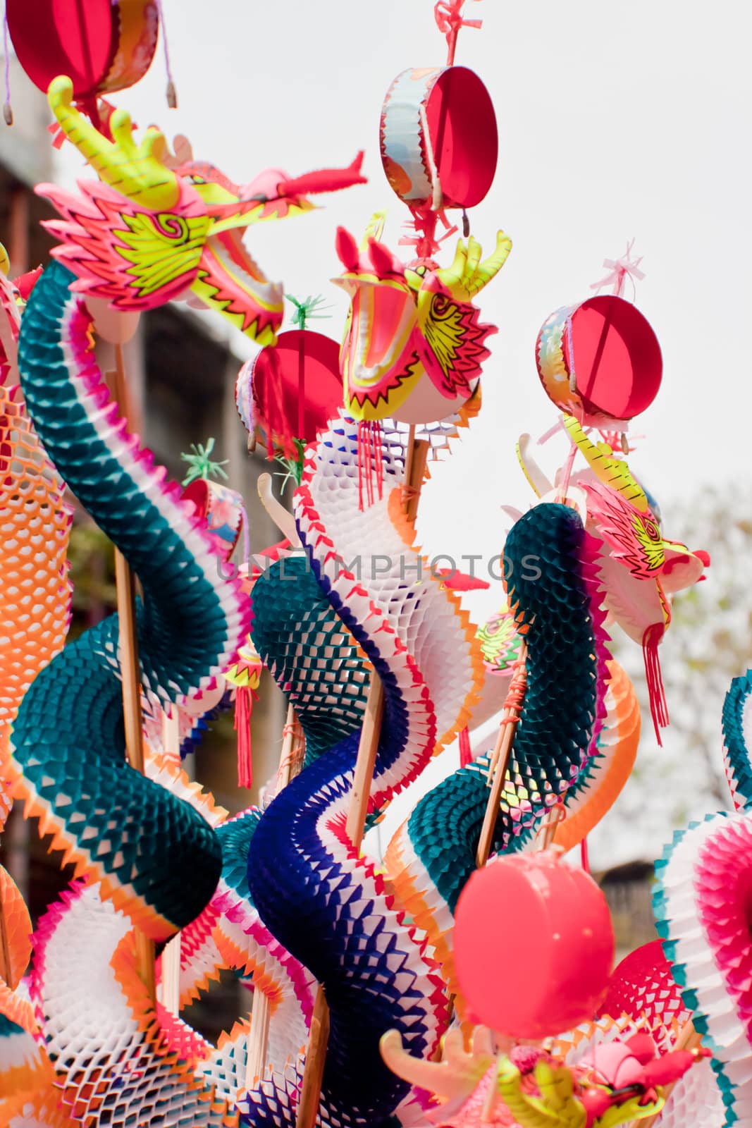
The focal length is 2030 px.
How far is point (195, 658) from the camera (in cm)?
111.3
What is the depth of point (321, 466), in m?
1.201
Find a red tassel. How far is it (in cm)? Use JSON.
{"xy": [655, 678], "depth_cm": 131.2}
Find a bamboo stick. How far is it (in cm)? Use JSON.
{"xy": [132, 688], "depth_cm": 110.0}
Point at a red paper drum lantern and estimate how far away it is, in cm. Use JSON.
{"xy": [531, 945], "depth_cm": 93.1}
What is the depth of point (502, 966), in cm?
93.9
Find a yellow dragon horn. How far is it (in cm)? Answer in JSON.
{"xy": [118, 152], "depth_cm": 105.5}
